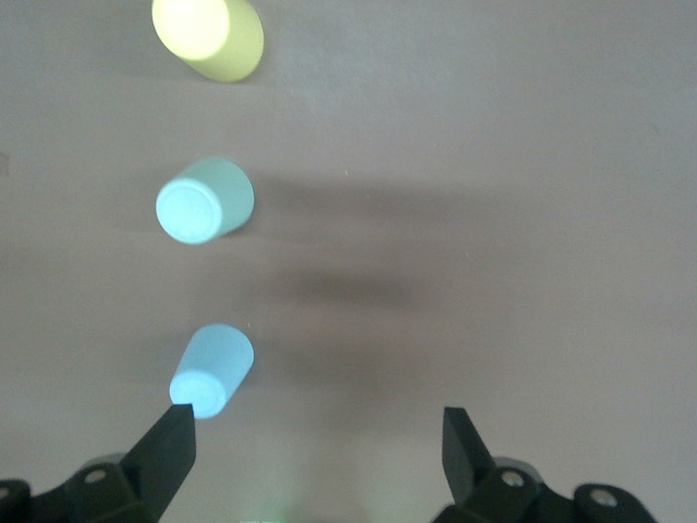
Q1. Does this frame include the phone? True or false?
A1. False

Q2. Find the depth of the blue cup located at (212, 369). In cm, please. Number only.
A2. 41.2

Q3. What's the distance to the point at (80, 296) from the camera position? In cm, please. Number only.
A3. 46.8

